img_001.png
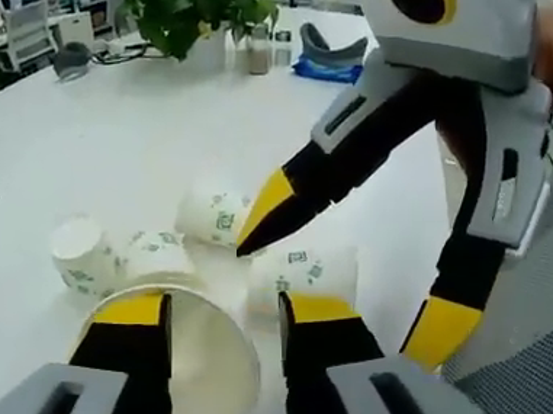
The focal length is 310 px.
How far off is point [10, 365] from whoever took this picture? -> ~181 mm
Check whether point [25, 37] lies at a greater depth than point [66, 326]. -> Yep
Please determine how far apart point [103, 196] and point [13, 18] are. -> ~2826 mm
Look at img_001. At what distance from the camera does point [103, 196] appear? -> ~365 mm
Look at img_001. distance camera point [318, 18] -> ~1391 mm
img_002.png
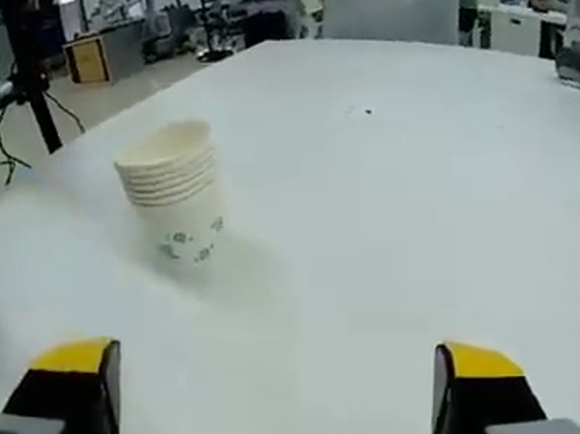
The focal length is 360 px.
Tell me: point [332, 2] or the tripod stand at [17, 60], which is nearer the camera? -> The tripod stand at [17, 60]
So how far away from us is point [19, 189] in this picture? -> ~455 mm
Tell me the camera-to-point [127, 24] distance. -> ~4103 mm
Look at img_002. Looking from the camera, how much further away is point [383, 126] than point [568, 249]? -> ~231 mm
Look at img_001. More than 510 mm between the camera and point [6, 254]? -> Nope
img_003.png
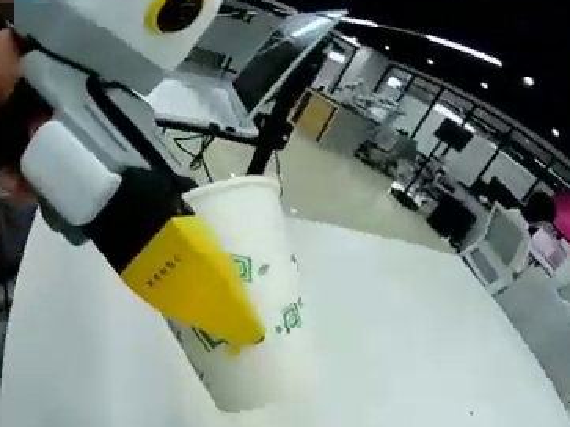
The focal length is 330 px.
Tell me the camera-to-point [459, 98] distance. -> ~5277 mm
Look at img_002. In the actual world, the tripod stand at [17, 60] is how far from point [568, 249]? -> ~922 mm
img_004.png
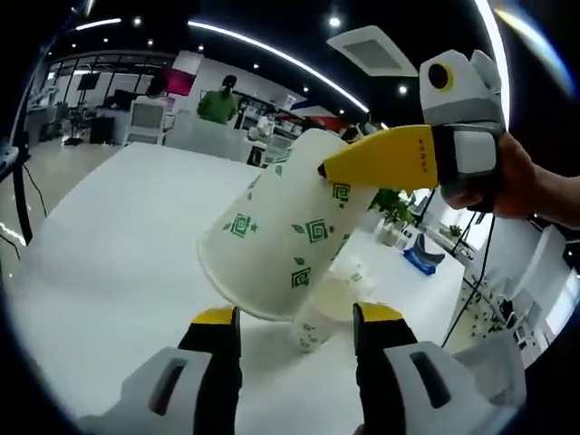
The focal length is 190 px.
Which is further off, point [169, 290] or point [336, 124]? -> Point [336, 124]
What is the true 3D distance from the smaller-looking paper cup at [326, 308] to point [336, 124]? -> ~6534 mm
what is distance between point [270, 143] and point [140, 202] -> ~2868 mm
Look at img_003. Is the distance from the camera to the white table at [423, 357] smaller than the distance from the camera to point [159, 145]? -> Nope
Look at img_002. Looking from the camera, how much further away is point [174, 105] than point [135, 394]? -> ~464 mm
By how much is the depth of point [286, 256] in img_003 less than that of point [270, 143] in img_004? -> 2826 mm
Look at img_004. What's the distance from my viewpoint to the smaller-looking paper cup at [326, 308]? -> ~185 mm
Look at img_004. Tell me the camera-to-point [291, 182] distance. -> ~77 mm
